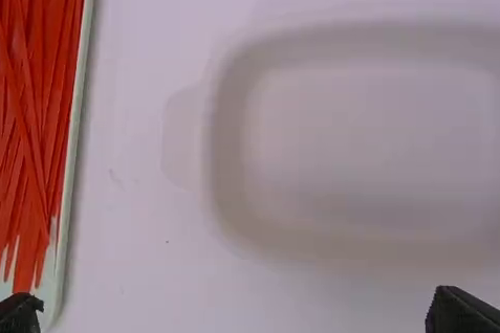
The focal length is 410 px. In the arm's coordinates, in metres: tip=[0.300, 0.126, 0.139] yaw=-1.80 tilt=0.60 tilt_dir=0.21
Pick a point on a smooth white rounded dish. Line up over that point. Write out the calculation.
Smooth white rounded dish: pixel (211, 159)
Going straight down, the gripper lands at: (313, 239)
Gap right in the image ≈ -0.056 m
Gap up in the image ≈ 0.050 m
Image right, in the arm's axes = (cos(yaw), sin(yaw)) = (cos(-1.80), sin(-1.80)) = (-0.227, -0.974)
Image up, in the arm's axes = (-sin(yaw), cos(yaw)) = (0.974, -0.227)
Move = gap right × image right + gap up × image up = -0.056 × (-0.227, -0.974) + 0.050 × (0.974, -0.227) = (0.061, 0.043) m
New position = tip + move = (0.300, 0.126) + (0.061, 0.043) = (0.361, 0.169) m
Distance to move = √(0.061² + 0.043²) = 0.075 m
Lined up already (within 0.02 m)? 0.075 ≥ 0.02, so no
